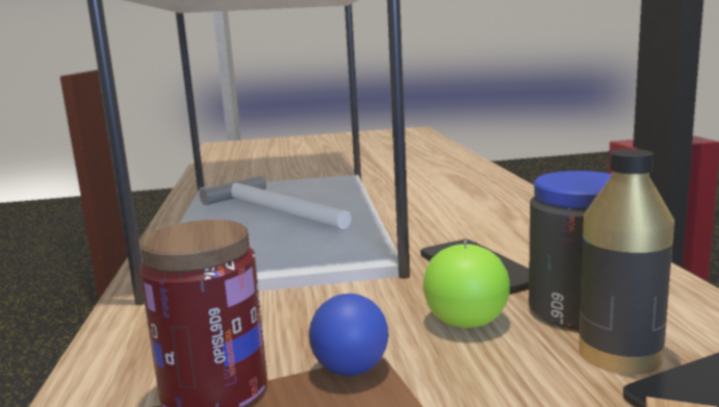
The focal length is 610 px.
Estimate the camera's range to the hammer at (275,201).
A) 305.9cm
B) 566.2cm
C) 89.3cm
D) 165.3cm
=> C) 89.3cm
Camera distance of the point at (617,240)?
A) 44.0cm
B) 10.2cm
C) 21.1cm
D) 91.7cm
=> A) 44.0cm
Need to know the nearer one: the ball at (349,334) or the point at (418,344).
A) the ball at (349,334)
B) the point at (418,344)
=> A) the ball at (349,334)
Could you estimate how far the bottle at (625,270) is from the camera?
A) 96.2cm
B) 44.3cm
C) 20.4cm
D) 209.2cm
=> B) 44.3cm
